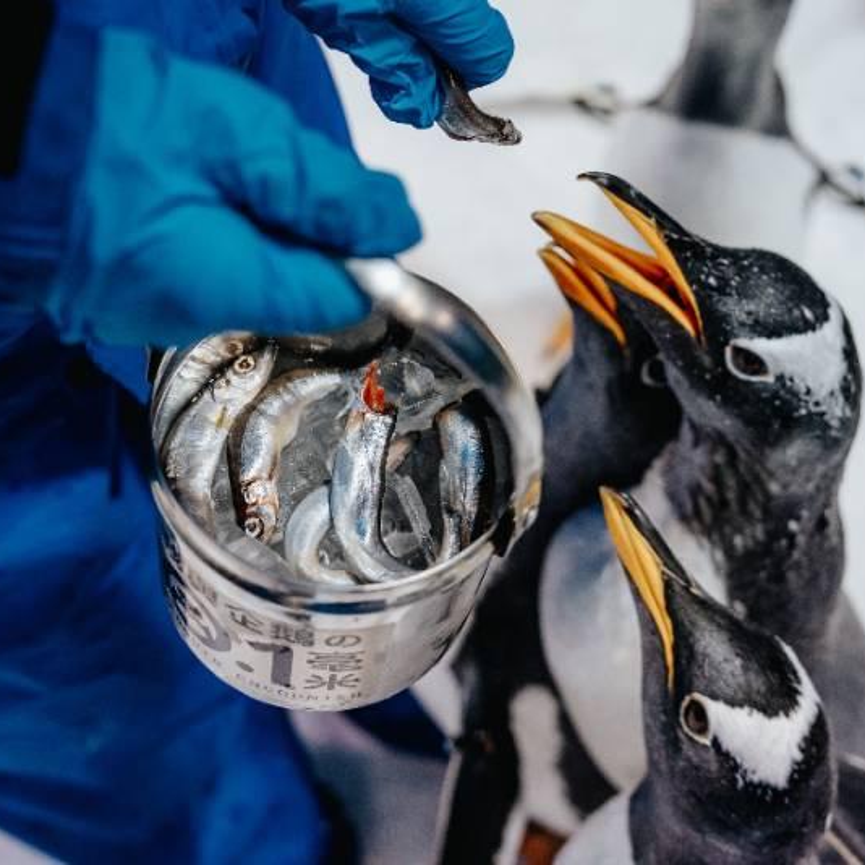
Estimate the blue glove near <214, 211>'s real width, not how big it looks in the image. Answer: approx. 11.8 cm
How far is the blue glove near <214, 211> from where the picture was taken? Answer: approx. 81.4 cm
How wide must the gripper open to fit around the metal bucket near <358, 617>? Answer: approx. 17.2 cm
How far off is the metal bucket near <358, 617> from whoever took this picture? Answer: approx. 82.5 cm
